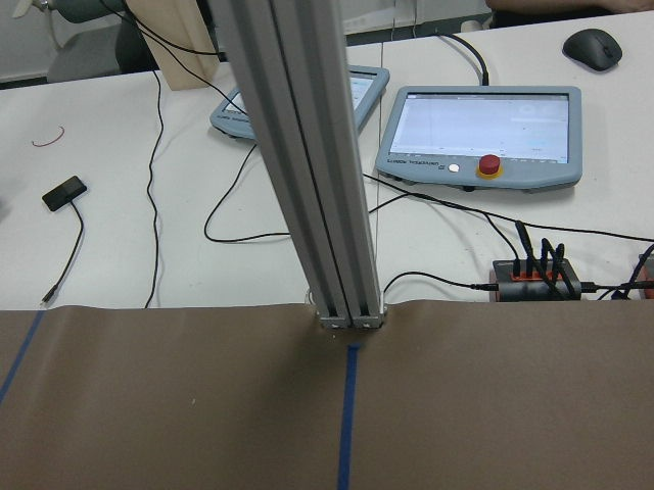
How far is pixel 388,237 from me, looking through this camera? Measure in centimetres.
about 66.6 cm

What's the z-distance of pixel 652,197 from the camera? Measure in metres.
about 0.622 m

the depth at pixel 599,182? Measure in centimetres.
about 65.2 cm

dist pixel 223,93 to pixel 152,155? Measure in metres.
about 0.173 m

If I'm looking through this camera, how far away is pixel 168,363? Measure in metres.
about 0.505 m

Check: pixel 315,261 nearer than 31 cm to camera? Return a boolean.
false

